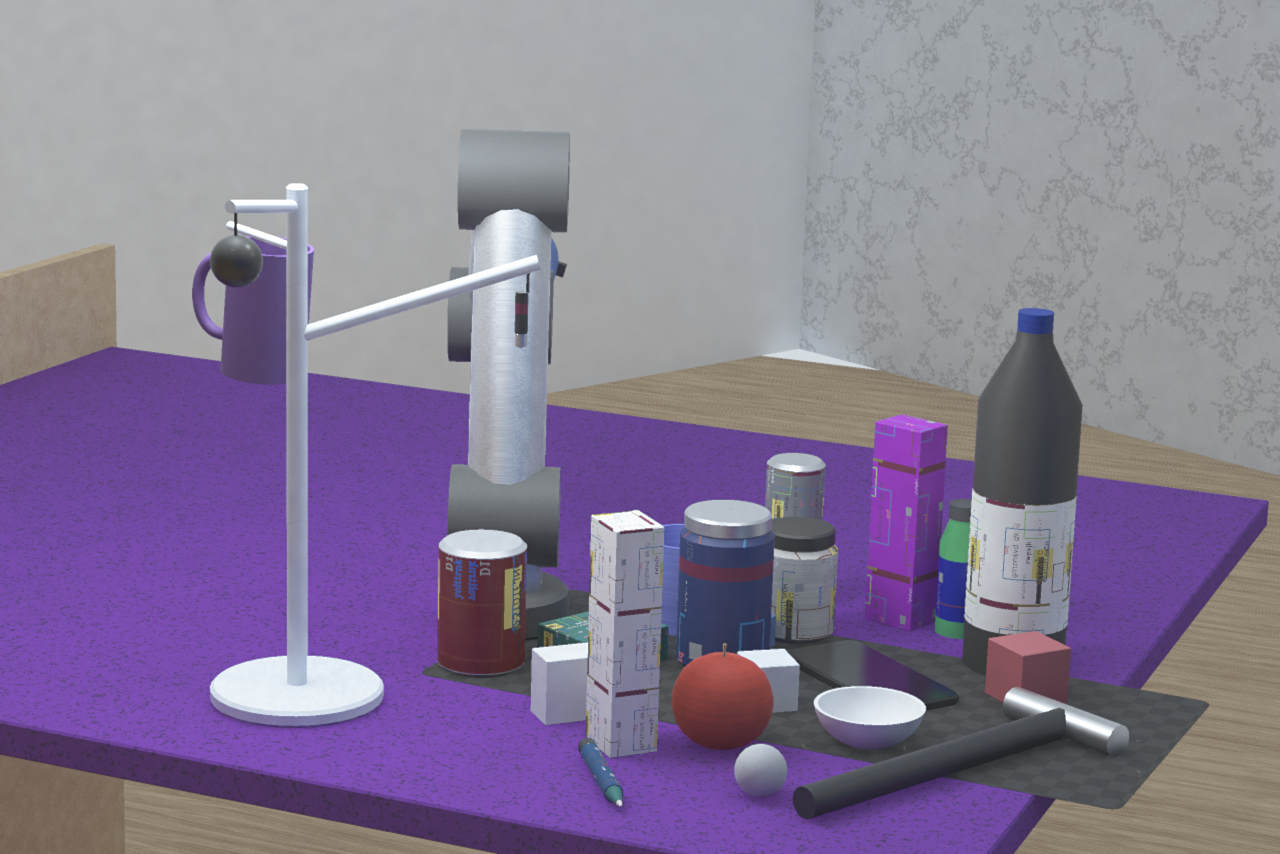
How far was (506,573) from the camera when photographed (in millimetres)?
2353

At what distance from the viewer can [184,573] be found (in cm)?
262.9

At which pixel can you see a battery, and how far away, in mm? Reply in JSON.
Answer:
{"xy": [521, 319], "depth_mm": 2247}

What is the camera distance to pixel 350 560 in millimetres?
2684

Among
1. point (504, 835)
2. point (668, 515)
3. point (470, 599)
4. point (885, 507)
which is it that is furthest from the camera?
point (668, 515)

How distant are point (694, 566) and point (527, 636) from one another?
0.18 meters

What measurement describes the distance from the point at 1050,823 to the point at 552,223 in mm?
2038

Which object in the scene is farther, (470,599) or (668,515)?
(668,515)

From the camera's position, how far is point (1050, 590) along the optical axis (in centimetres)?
239.5

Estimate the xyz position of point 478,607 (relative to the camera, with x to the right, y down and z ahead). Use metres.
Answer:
(-0.134, 0.150, 2.354)

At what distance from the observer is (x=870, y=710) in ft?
7.50

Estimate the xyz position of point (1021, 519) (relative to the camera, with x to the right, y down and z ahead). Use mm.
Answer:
(320, 78, 2374)

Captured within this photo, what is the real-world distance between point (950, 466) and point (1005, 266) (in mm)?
3709

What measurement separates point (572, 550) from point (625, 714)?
0.55 m

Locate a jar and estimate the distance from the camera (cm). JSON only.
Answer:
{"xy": [804, 579], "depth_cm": 246.3}

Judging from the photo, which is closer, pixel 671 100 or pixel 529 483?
pixel 529 483

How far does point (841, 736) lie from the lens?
2.23m

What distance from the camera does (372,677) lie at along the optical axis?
2326mm

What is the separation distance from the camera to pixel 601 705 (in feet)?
7.25
